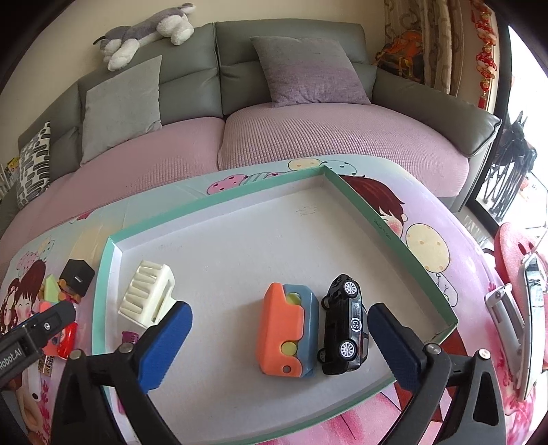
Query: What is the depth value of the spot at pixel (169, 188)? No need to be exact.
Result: 31 centimeters
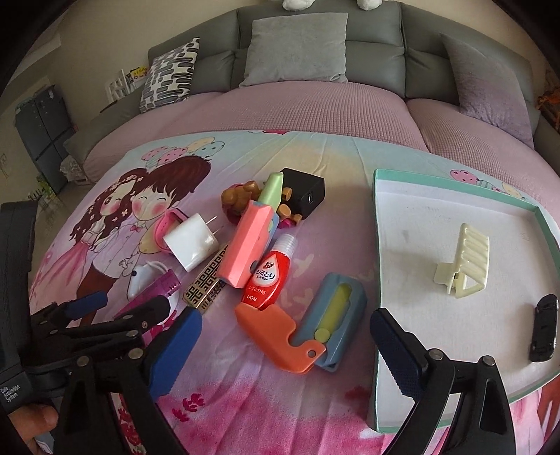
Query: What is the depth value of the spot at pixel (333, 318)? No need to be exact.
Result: 14 centimeters
